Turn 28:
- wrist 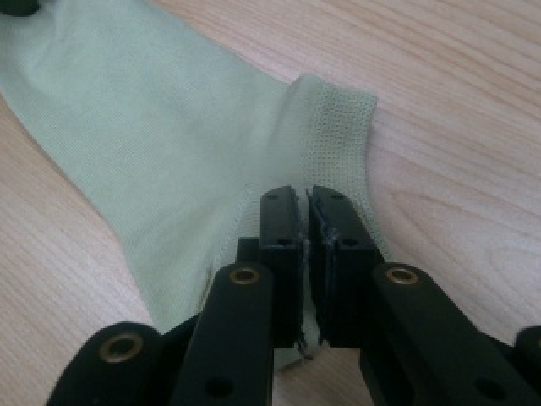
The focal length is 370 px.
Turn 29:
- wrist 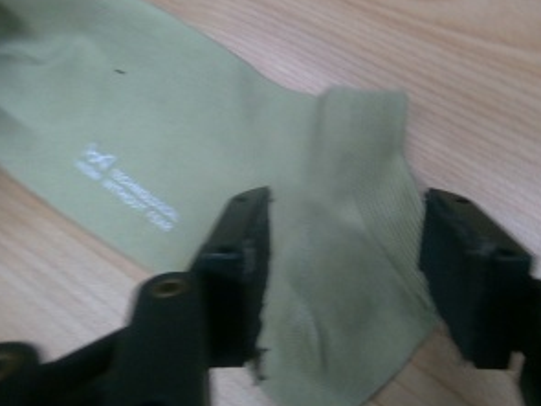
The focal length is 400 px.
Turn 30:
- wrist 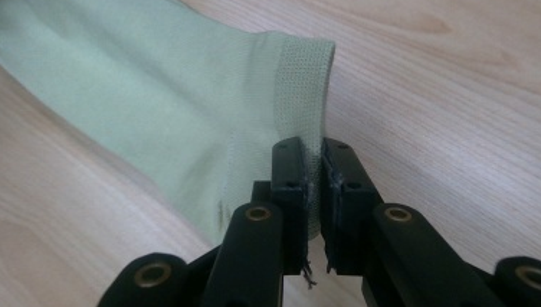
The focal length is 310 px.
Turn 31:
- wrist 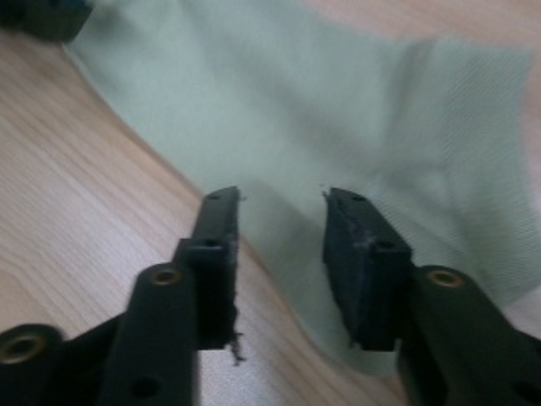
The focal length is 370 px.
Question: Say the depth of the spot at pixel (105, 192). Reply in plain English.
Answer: As far as I can tell, the spot at pixel (105, 192) is 5.5 inches from the camera.

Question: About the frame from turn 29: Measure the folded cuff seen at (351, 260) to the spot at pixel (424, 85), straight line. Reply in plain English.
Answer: The vector from the folded cuff seen at (351, 260) to the spot at pixel (424, 85) has a length of 2.9 inches.

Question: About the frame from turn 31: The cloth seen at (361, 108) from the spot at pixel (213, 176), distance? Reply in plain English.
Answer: The straight-line distance between the cloth seen at (361, 108) and the spot at pixel (213, 176) is 2.3 inches.

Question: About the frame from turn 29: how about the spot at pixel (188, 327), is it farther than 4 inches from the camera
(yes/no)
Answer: No.

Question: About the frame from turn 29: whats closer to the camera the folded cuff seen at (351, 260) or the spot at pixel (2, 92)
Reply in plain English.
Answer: When the folded cuff seen at (351, 260) and the spot at pixel (2, 92) are compared by distance to the camera, the closer is the folded cuff seen at (351, 260).

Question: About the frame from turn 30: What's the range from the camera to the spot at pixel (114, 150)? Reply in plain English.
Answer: The picture puts the spot at pixel (114, 150) at a depth of 6.7 inches.

